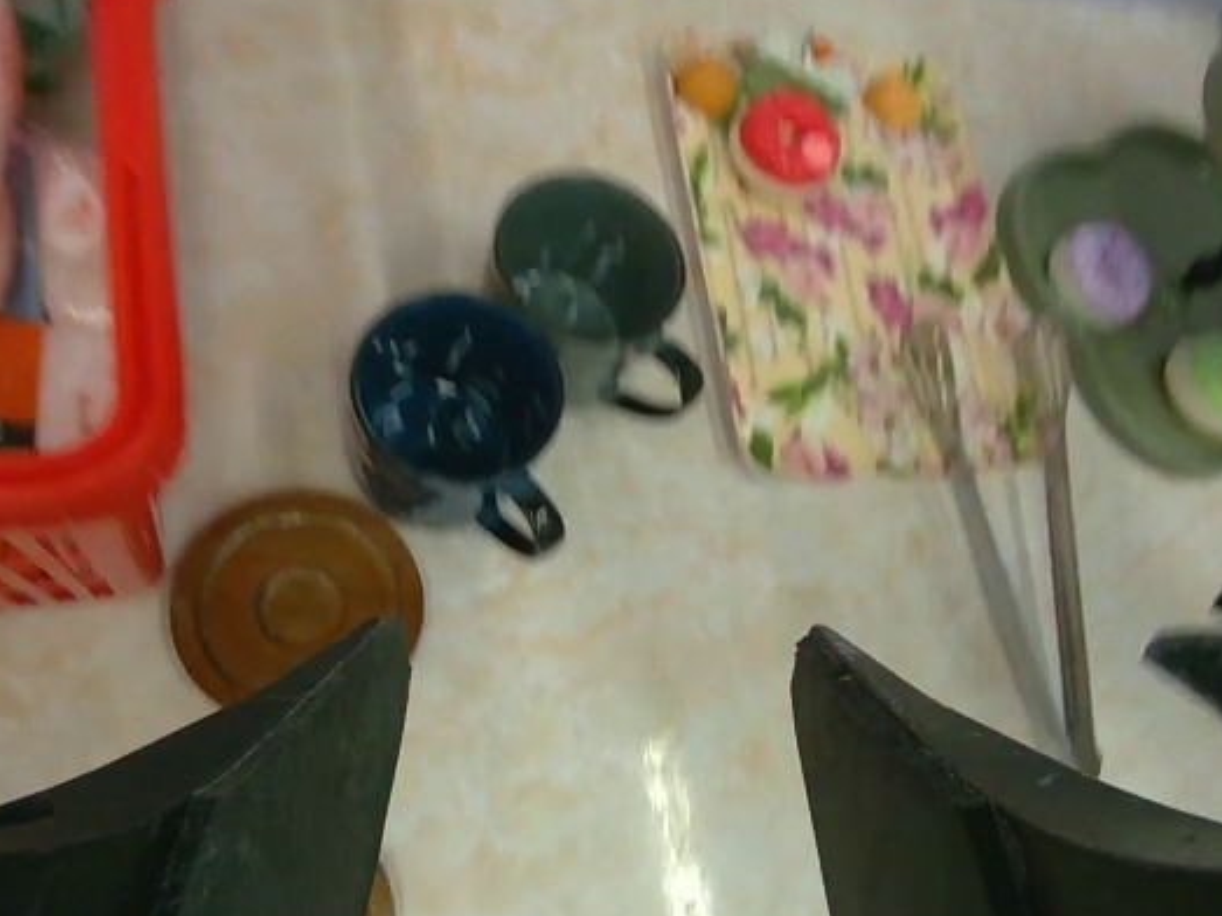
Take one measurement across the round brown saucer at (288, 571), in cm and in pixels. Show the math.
Real size ≈ 10.5 cm
Edge pixels: (172, 624), (406, 548)
Apparent size = √((406 − 172)² + (624 − 548)²) = 246 px
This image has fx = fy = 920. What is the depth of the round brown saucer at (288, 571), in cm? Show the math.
Depth = focal length × real size ÷ apparent size = 920 × 10.5 ÷ 246 = 39.3 cm
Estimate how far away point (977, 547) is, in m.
0.536
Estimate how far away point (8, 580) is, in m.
0.306
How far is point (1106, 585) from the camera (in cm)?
55.6
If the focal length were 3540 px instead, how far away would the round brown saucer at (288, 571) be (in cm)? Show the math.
Depth = focal length × real size ÷ apparent size = 3540 × 10.5 ÷ 246 = 151.1 cm
